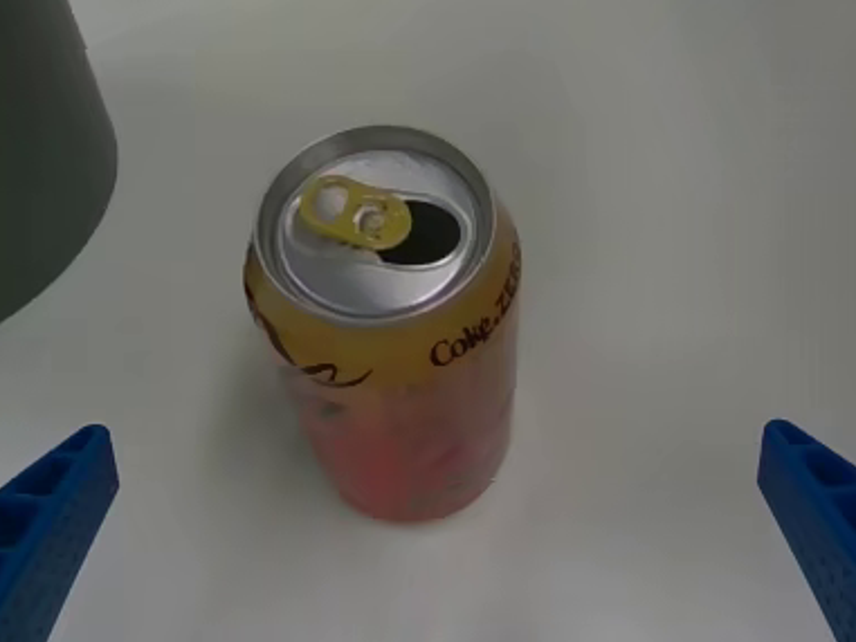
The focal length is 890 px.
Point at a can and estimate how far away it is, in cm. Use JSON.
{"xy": [389, 299], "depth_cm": 18.7}
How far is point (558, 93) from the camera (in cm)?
38.7
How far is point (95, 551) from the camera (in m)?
0.275
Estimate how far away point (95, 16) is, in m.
0.431
